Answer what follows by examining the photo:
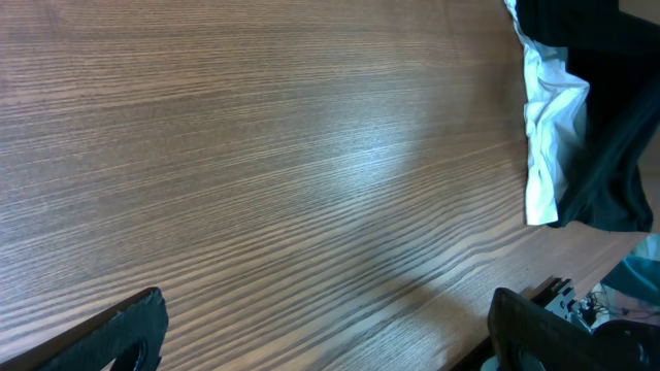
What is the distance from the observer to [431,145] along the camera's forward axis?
41.4cm

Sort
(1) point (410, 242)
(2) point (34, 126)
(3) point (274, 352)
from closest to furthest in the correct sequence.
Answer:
(2) point (34, 126)
(3) point (274, 352)
(1) point (410, 242)

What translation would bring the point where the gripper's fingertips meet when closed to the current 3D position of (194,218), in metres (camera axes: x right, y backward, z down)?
(-0.109, -0.174, -0.007)

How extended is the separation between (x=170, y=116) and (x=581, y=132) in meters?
0.634

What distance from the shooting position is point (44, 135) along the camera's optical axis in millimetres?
230

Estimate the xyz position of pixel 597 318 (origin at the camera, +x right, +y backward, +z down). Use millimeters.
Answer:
(401, -496, 199)

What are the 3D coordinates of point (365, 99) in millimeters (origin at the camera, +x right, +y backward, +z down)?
(39, -373, -97)

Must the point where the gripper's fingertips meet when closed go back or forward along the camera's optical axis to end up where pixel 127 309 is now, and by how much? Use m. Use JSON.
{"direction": "back", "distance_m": 0.018}

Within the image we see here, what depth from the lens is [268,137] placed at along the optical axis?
0.310 metres

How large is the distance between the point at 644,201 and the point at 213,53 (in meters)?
0.800

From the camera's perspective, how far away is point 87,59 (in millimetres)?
247

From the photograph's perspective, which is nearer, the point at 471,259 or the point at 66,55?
the point at 66,55

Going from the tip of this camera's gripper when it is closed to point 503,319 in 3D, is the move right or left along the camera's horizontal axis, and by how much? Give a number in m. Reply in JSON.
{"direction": "right", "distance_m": 0.047}

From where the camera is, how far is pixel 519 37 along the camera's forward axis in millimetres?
552

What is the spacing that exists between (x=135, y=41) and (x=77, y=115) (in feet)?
0.245

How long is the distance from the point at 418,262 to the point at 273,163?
0.198 metres

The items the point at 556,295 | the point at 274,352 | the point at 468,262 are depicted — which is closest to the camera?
the point at 274,352

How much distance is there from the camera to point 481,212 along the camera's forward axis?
44.4 cm

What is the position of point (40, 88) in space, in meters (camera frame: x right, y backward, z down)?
(-0.203, -0.232, -0.069)

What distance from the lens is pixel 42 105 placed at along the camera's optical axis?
0.231 m

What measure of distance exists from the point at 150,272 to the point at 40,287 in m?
0.064

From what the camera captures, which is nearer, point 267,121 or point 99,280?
point 99,280

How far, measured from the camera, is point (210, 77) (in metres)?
0.291

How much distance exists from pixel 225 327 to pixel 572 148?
1.974ft

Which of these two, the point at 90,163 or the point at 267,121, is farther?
the point at 267,121

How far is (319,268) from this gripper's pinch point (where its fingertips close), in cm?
22.7

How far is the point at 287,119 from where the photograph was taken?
32.2cm
